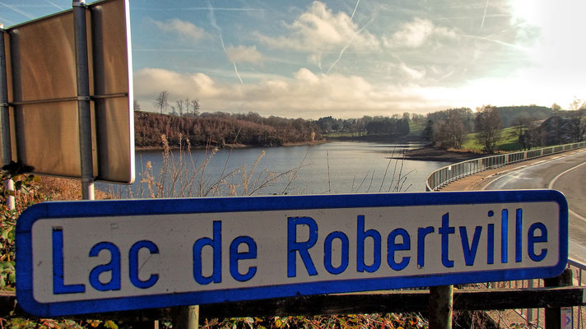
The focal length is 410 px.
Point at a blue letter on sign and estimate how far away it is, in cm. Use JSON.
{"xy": [59, 267], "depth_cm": 105.9}
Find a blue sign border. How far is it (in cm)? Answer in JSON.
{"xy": [271, 206], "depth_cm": 113.3}
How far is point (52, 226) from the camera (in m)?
1.055
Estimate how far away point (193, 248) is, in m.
1.106
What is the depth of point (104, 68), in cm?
147.5
